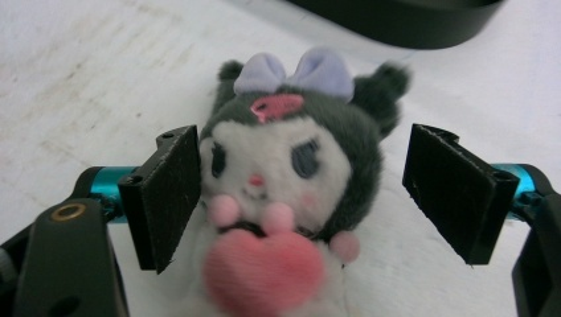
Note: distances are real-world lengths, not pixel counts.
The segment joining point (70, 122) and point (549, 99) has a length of 0.275 metres.
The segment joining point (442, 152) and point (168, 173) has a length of 0.080 metres.
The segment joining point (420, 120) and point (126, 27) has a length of 0.178 metres.
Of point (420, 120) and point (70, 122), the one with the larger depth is point (420, 120).
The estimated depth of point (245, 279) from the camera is 0.073 metres.
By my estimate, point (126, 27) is 0.166 metres from the camera.
